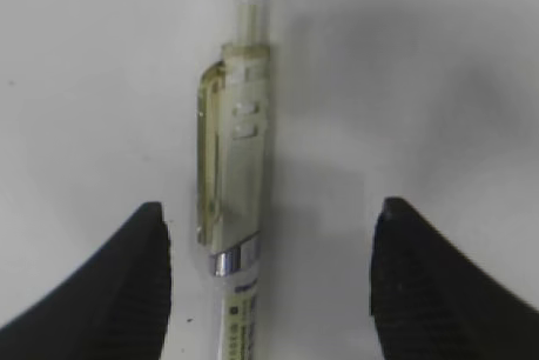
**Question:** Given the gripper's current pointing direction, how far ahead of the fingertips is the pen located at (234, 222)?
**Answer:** 0.7 centimetres

